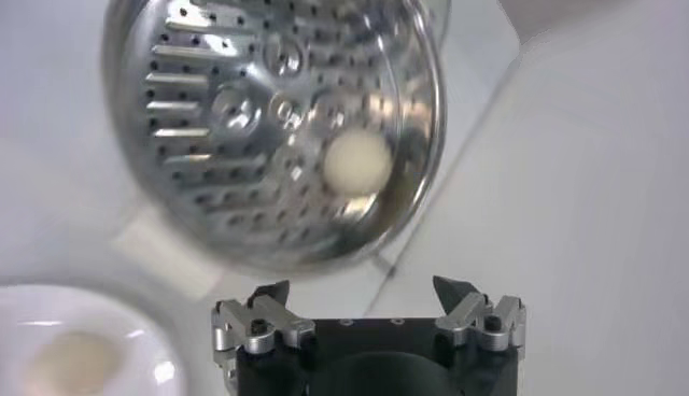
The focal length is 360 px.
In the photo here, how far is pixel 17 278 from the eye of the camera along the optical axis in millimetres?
368

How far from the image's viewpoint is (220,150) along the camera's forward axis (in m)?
0.321

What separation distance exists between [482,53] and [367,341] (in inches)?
26.88

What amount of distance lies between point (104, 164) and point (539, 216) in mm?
566

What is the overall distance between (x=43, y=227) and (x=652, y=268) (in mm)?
651

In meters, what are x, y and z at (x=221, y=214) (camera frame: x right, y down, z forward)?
(-0.114, 0.009, 0.320)

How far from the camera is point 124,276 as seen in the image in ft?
1.366

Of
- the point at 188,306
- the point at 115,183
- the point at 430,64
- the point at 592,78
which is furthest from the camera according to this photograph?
the point at 592,78

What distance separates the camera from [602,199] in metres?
0.461

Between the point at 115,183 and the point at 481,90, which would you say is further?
the point at 481,90

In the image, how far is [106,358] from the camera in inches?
16.16

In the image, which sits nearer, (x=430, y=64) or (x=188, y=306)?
(x=430, y=64)

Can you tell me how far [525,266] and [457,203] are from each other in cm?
19.0

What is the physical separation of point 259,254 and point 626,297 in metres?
0.380

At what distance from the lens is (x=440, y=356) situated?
0.468 feet

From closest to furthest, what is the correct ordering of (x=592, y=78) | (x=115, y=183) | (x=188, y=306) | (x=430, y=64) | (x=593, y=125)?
(x=430, y=64)
(x=115, y=183)
(x=188, y=306)
(x=593, y=125)
(x=592, y=78)

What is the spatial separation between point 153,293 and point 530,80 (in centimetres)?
78.5

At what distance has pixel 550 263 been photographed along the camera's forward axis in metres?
0.450

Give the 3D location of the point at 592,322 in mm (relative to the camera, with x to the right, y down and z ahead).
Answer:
(261, 125, 374)

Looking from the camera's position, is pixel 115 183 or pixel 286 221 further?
pixel 115 183

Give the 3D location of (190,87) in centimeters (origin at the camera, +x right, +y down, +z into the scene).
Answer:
(-13.6, -10.1, 30.5)

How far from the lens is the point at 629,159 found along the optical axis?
0.475 m

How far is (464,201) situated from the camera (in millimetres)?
628
